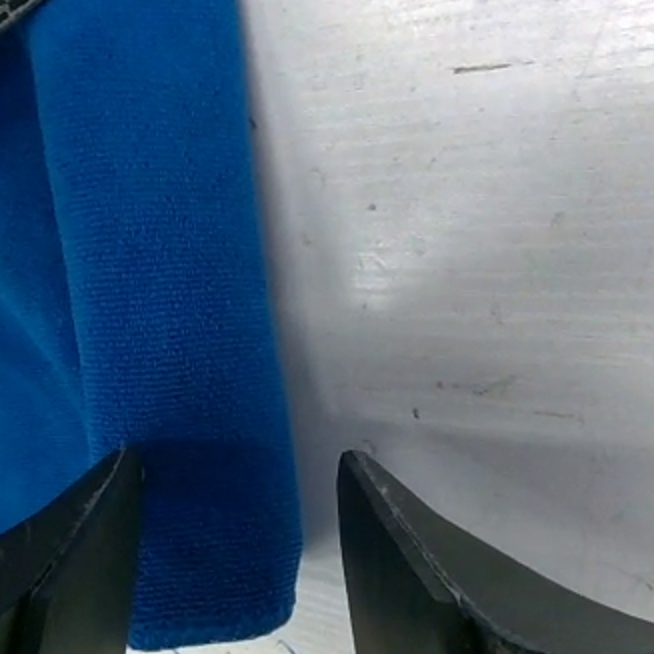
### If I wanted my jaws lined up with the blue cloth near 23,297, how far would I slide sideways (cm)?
Left by 5.0cm.

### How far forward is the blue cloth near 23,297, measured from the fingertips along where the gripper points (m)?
~0.048m.

